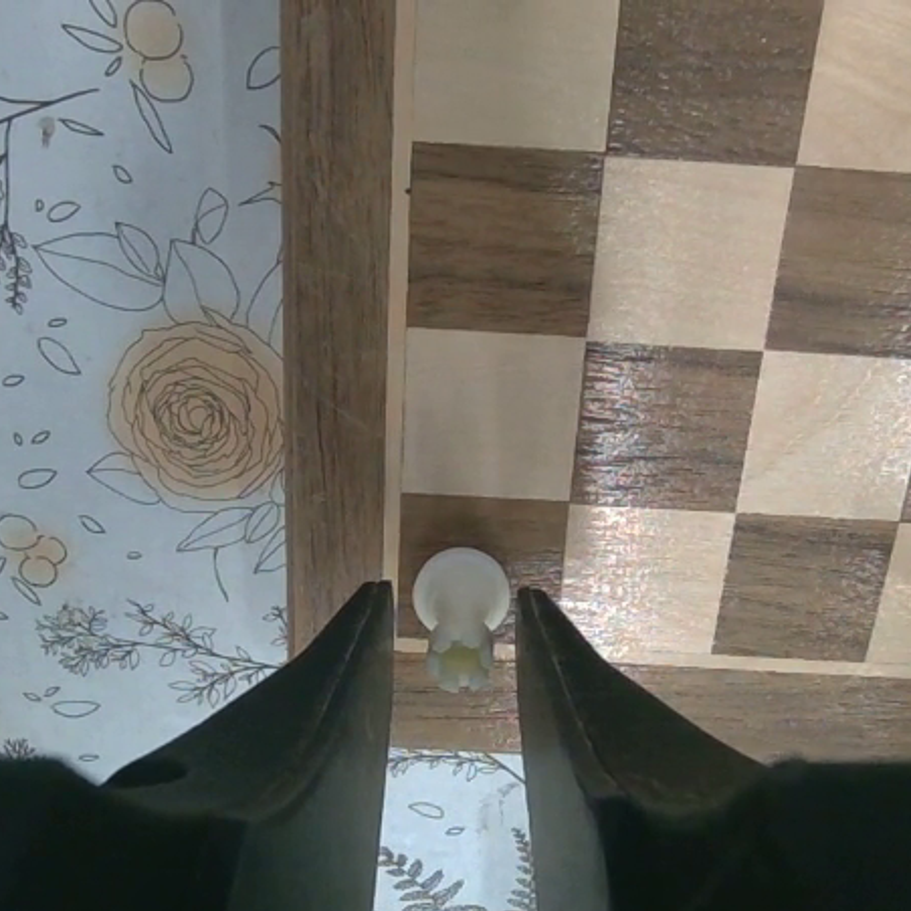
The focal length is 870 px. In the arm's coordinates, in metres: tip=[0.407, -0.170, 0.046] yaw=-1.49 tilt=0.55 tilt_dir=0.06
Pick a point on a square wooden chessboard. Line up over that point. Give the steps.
Square wooden chessboard: at (855, 253)
Where the gripper would land: (458, 580)
Offset right in the image ≈ 0.065 m
Offset up in the image ≈ 0.058 m
Image right, in the arm's axes = (cos(yaw), sin(yaw)) = (cos(-1.49), sin(-1.49)) = (0.081, -0.997)
Image up, in the arm's axes = (-sin(yaw), cos(yaw)) = (0.997, 0.081)
Move = offset right × image right + offset up × image up = 0.065 × (0.081, -0.997) + 0.058 × (0.997, 0.081) = (0.063, -0.060) m
Target = tip + move = (0.407, -0.170) + (0.063, -0.060) = (0.470, -0.230) m
Length of the move = √(0.063² + (-0.060)²) = 0.087 m
Lined up before moving (within 0.02 m)? 0.087 ≥ 0.02, so no
